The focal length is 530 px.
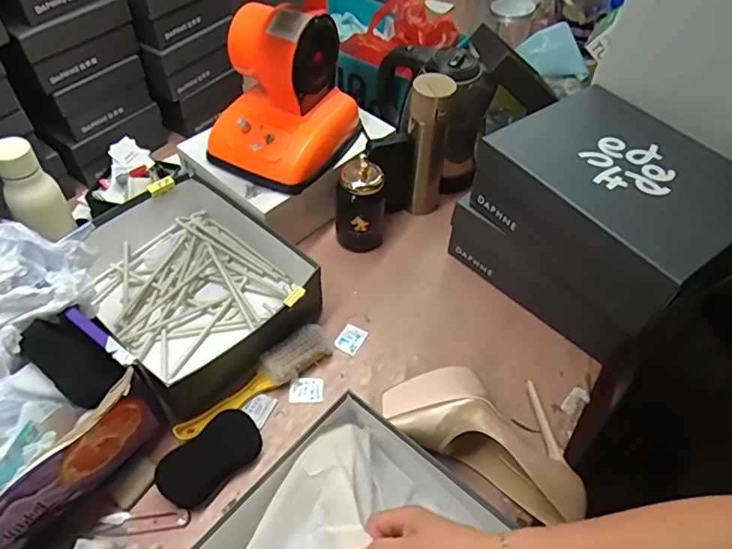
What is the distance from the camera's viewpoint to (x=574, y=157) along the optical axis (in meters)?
0.690

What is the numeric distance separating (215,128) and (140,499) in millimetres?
530

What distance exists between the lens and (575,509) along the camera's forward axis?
58.9cm

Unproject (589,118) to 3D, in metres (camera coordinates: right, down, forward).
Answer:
(0.303, -0.210, 0.723)

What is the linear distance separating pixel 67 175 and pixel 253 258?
0.380 metres

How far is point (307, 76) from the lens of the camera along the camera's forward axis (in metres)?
0.776

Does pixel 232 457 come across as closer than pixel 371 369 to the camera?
Yes

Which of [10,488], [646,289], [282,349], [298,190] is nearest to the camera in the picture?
[10,488]

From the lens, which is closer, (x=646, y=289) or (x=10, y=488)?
(x=10, y=488)

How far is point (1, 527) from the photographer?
51.6 cm

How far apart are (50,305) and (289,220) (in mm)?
359

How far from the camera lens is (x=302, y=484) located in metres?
0.550

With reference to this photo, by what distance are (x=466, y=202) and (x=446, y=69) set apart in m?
0.223

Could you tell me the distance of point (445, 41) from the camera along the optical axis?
1026 mm

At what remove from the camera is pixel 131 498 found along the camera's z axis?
2.067 feet

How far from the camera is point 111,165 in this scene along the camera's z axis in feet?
2.995

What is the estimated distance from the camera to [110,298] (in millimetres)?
801

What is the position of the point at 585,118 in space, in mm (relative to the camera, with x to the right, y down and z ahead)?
(296, -210, 723)

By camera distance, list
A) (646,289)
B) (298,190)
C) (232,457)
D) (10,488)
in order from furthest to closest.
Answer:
(298,190)
(232,457)
(646,289)
(10,488)

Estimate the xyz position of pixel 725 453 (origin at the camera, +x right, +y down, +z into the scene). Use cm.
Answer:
(67.3, 33.5, 100.0)

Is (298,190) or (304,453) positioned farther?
(298,190)

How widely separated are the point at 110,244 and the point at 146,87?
30.0 cm

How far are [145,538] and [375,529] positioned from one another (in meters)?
0.293
